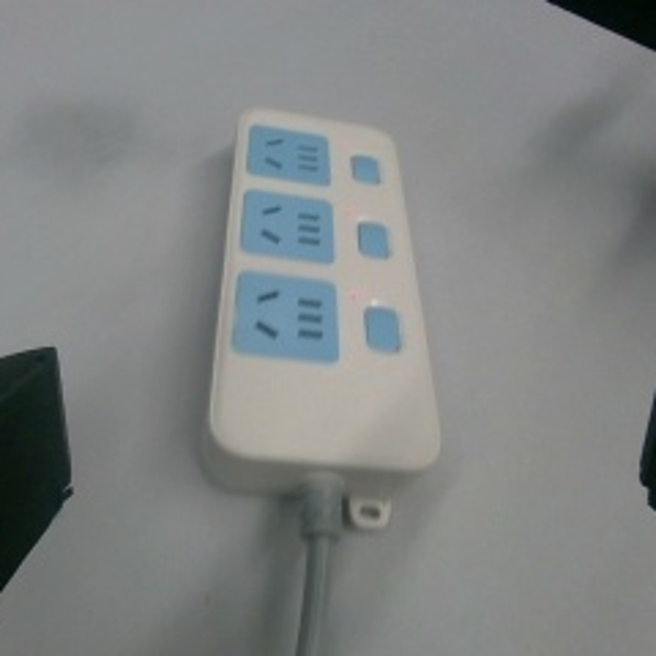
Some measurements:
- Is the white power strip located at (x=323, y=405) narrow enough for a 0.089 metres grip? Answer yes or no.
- yes
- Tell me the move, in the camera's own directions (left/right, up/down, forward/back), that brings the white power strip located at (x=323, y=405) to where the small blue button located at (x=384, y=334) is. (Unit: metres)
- 0.021 metres right, 0.021 metres up and 0.021 metres forward
